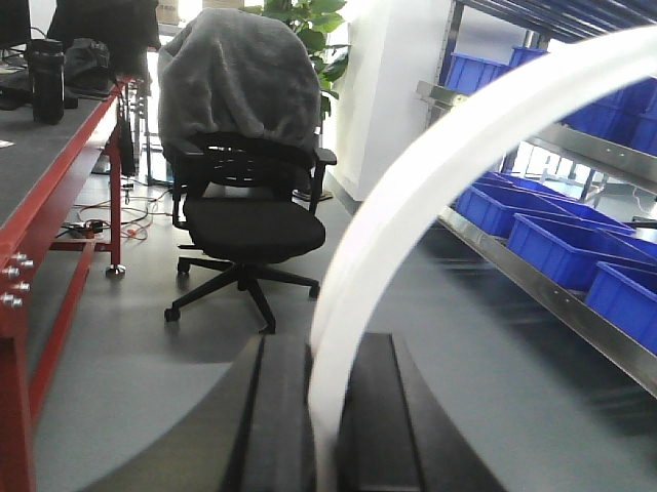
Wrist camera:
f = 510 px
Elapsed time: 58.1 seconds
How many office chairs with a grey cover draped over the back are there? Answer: There is one office chair with a grey cover draped over its back.
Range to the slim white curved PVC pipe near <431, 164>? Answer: About 0.08m from the camera.
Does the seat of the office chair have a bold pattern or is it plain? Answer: The seat is plain black with no bold pattern.
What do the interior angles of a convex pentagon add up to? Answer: The interior angles of a convex pentagon add up to 540 degrees.
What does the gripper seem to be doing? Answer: It seems to be holding or reaching for a curved white tube-like object.
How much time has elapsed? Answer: 58.1 seconds
